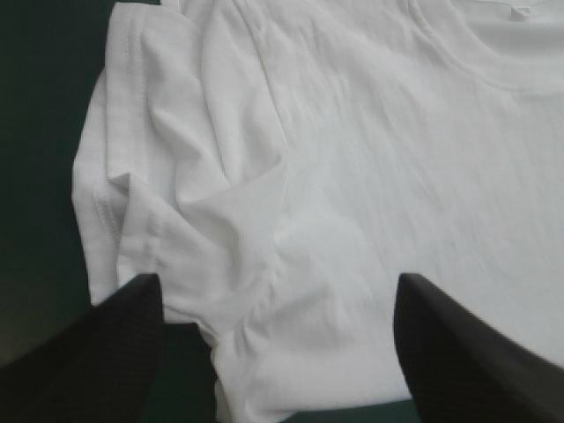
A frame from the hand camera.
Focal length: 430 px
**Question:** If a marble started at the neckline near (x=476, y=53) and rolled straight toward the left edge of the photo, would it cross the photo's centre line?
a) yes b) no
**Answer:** a)

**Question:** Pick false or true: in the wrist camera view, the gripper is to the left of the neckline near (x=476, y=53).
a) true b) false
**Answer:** a)

